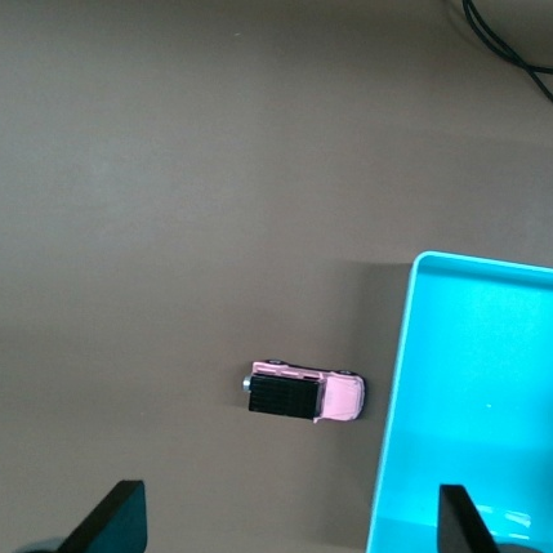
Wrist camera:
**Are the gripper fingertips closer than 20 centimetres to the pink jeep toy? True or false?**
False.

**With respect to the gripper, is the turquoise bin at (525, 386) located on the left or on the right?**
Right.

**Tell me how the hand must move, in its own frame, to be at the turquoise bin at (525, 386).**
23.0 centimetres to the right, 6.7 centimetres down and 37.6 centimetres forward.

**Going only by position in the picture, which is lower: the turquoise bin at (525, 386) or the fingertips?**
The fingertips.

